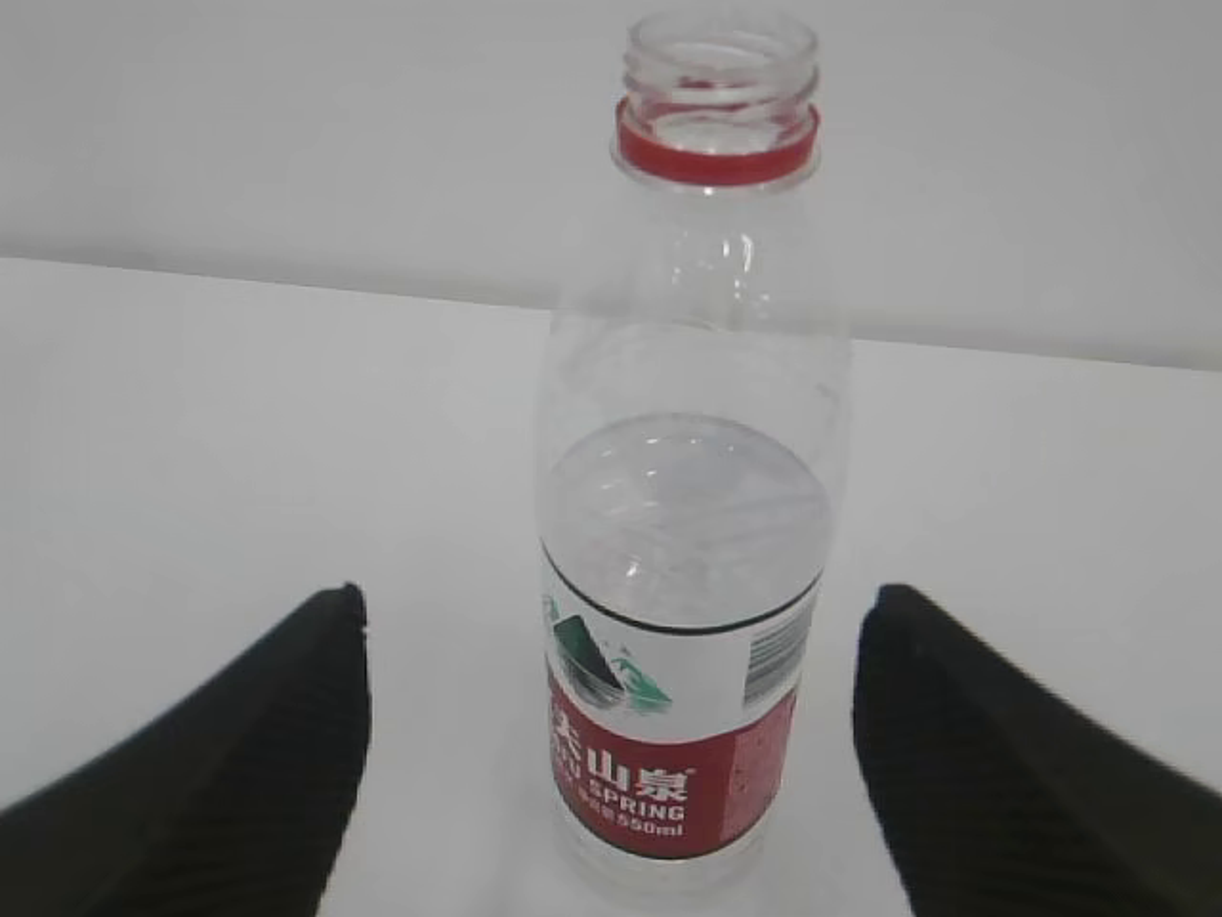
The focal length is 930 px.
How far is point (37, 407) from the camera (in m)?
0.429
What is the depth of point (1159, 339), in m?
0.466
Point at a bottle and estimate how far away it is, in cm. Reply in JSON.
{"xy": [694, 400], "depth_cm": 16.8}
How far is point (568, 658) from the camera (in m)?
0.204
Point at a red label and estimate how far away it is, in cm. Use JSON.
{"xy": [680, 801], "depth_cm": 21.9}
